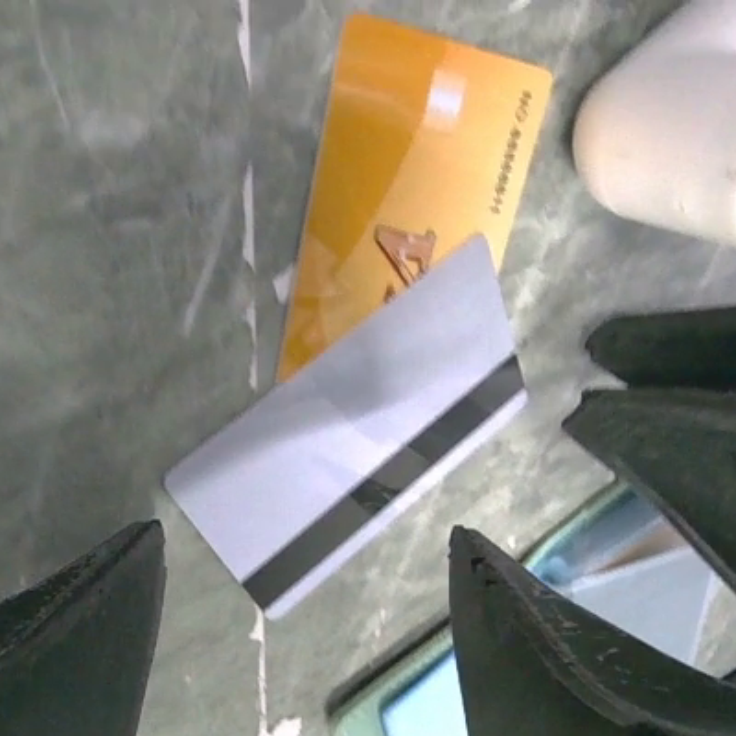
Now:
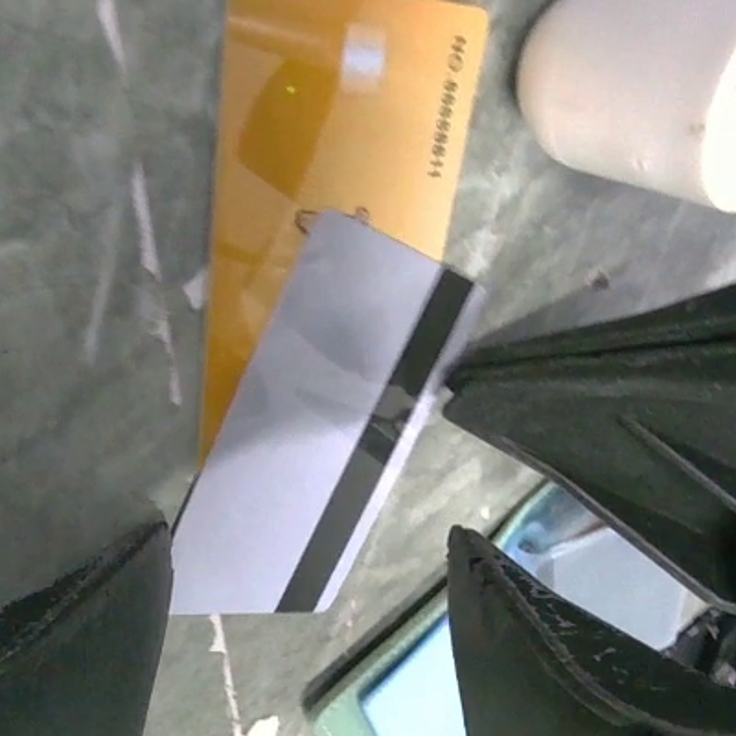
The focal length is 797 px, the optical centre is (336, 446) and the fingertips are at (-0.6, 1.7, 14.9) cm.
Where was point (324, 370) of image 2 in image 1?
[382, 379]
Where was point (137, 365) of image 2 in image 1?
[224, 346]
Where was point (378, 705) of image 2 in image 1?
[397, 718]
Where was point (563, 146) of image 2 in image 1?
[612, 192]
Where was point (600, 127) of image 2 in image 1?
[646, 173]
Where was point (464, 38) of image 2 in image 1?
[531, 93]
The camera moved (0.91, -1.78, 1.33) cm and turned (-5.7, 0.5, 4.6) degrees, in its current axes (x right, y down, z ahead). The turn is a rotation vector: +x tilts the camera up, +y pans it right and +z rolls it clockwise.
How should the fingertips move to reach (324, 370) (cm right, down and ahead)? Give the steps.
Same point in image 1: (382, 379)
Lens distortion: small
Without the rotation = (382, 379) rotated by (5.7, -0.5, -4.6) degrees = (367, 295)
Parallax in y = 295 - 370 = -75 px
Pixels from centre = 295 - 446 = -151 px
Depth = (focal length * move down - pixels from centre * move ahead) / parallax = (797 * (-1.78) - (-151) * 1.33) / (-75) = (-1418.66 - (-200.83)) / (-75) = -1217.83 / (-75) = 16.2 cm
Right of the camera = (x - centre x) * depth / focal length = (324 - 336) * 16.2 / 797 = -0.2 cm
Down from the camera = (y - centre y) * depth / focal length = (370 - 446) * 16.2 / 797 = -1.5 cm
From the fingertips = (right, down, depth) - fingertips = (-0.2, -1.5, 16.2) - (-0.6, 1.7, 14.9) = (0.4, -3.2, 1.3) cm
Between the fingers? no
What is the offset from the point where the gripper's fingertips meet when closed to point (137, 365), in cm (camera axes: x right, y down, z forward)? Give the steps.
Same point in image 1: (224, 346)
Lens distortion: small
Without the rotation = (224, 346) rotated by (5.7, -0.5, -4.6) degrees = (204, 274)
Parallax in y = 274 - 365 = -91 px
Pixels from centre = 274 - 446 = -172 px
Depth = (focal length * move down - pixels from centre * move ahead) / parallax = (797 * (-1.78) - (-172) * 1.33) / (-91) = (-1418.66 - (-228.76)) / (-91) = -1189.9 / (-91) = 13.1 cm
Right of the camera = (x - centre x) * depth / focal length = (137 - 336) * 13.1 / 797 = -3.3 cm
Down from the camera = (y - centre y) * depth / focal length = (365 - 446) * 13.1 / 797 = -1.3 cm
From the fingertips = (right, down, depth) - fingertips = (-3.3, -1.3, 13.1) - (-0.6, 1.7, 14.9) = (-2.7, -3.0, -1.8) cm
Between the fingers? no
